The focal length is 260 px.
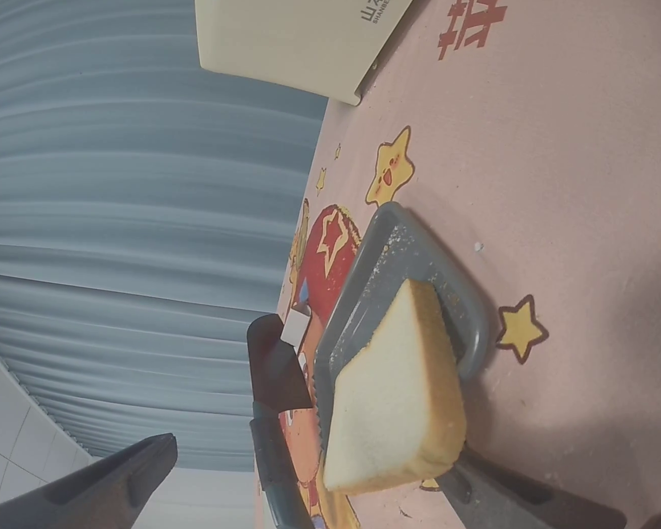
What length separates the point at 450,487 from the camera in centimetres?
6.6

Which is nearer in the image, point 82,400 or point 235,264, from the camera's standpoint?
point 235,264

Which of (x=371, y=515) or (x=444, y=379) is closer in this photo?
(x=444, y=379)

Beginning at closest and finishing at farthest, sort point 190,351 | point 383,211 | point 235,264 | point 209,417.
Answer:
point 383,211
point 235,264
point 190,351
point 209,417

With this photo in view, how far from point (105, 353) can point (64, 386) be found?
768 millimetres

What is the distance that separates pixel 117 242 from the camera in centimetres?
88.6

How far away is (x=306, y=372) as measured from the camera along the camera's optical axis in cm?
28.4

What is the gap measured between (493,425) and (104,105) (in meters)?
1.145

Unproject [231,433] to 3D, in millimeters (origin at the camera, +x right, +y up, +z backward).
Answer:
(-879, -1510, -1942)

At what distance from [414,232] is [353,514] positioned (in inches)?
6.95

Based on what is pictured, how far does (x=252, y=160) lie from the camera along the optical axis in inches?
33.96

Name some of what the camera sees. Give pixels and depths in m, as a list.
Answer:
- bread (396, 395): 0.081 m

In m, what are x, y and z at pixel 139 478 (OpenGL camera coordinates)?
(-0.062, -0.068, -0.053)

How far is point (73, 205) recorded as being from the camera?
749 millimetres

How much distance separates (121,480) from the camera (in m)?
0.045

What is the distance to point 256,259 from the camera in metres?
1.081

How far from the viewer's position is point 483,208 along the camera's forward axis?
97mm

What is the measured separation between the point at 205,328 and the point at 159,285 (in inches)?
12.73
